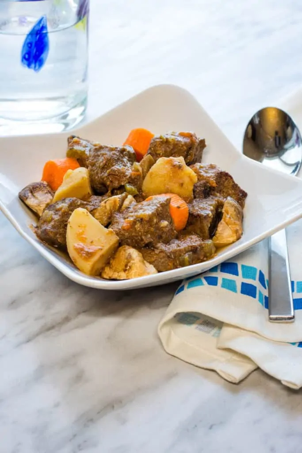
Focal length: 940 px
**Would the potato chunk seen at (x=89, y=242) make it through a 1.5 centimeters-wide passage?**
Nope.

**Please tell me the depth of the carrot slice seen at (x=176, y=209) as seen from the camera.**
64.8 centimeters.

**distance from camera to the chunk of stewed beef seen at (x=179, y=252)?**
61.6 centimeters.

